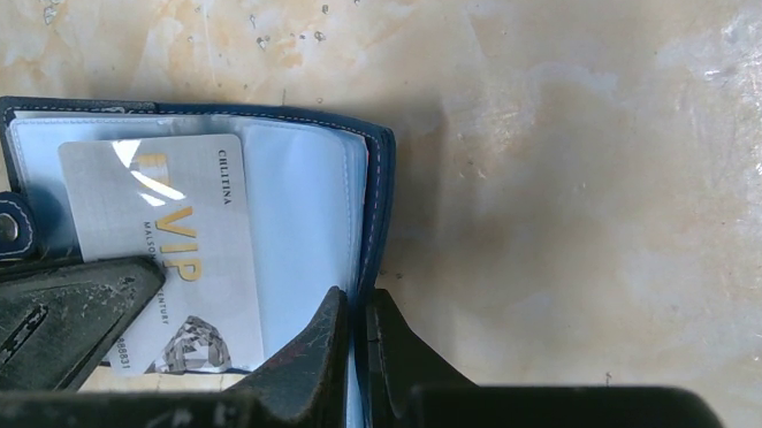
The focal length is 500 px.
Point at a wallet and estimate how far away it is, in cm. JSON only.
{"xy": [15, 235], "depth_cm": 16.1}
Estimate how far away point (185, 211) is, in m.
0.16
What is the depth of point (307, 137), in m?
0.14
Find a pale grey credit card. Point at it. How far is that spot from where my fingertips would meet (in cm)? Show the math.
Where the fingertips would meet: pixel (363, 296), depth: about 14.9 cm
Pale grey credit card: pixel (158, 196), depth: about 16.0 cm
Ahead = object depth - fingertip depth = 16.0 - 14.9 = 1.1 cm
Right of the fingertips: about -6.7 cm
Down from the fingertips: about -3.1 cm
Straight-line distance = sqrt(ahead^2 + right^2 + down^2) = sqrt(1.1^2 + (-6.7)^2 + (-3.1)^2) = 7.5 cm
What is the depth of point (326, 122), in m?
0.15
